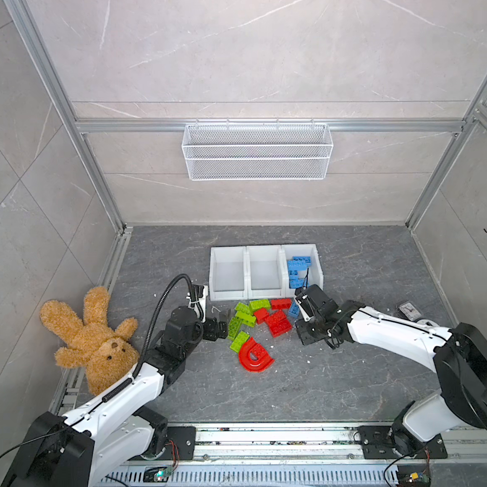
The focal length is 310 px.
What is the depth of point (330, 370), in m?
0.869
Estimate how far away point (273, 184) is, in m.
1.138
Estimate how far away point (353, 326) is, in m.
0.606
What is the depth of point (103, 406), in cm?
48.3
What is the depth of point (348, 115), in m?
0.931
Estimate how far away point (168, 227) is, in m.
1.229
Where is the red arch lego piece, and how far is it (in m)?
(254, 357), 0.886 m
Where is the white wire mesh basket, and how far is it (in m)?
(255, 160), 1.007 m
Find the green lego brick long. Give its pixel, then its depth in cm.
(249, 319), 94.3 cm
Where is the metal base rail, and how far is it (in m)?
(320, 455), 0.739 m
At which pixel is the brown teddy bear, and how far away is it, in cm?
(107, 354), 79.6 cm
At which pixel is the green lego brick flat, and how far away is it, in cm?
(240, 307), 98.9 cm
